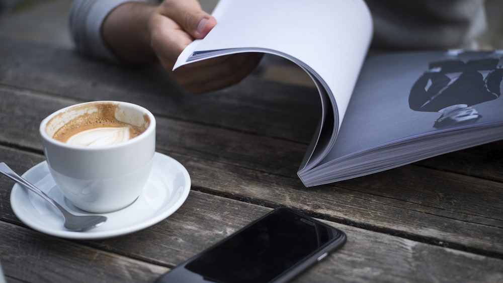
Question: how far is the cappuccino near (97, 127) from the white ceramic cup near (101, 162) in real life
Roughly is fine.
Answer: 6 cm.

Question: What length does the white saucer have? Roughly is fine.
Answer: 15 cm.

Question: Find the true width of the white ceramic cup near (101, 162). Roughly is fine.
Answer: 9 cm.

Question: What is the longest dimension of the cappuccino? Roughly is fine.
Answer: 8 cm.

